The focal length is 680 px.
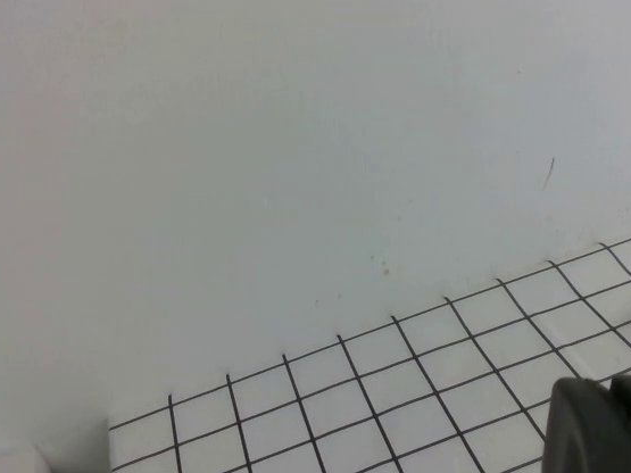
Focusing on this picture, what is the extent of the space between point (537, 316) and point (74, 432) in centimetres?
40.1

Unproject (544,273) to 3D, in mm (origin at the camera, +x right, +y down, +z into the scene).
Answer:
(207, 34, 618)

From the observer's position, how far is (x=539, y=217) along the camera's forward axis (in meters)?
0.600

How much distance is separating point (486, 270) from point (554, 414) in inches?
20.50

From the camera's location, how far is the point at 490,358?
0.549 m

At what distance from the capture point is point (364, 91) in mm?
486

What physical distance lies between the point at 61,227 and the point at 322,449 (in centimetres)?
24.5

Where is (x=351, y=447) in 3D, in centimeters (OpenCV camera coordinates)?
(2.7, 15.7, 50.6)

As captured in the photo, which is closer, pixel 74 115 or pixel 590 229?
pixel 74 115

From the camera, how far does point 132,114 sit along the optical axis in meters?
0.448

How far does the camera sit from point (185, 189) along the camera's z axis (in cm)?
48.7

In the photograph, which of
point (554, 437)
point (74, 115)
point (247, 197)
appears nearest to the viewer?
point (554, 437)

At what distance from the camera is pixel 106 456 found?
60.5cm

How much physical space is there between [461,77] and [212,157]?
18.9cm

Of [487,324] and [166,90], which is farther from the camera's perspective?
[487,324]

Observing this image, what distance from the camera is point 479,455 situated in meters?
0.476

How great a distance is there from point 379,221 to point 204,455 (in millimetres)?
229

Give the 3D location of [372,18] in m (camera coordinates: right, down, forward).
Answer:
(0.038, -0.144, 0.460)

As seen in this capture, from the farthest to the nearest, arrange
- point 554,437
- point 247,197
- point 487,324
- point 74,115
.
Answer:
point 487,324 → point 247,197 → point 74,115 → point 554,437

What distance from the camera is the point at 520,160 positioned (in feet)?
1.837

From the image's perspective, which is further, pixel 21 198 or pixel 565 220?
pixel 565 220

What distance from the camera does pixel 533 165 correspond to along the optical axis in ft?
1.861

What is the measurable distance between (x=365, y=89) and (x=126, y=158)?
17.0cm
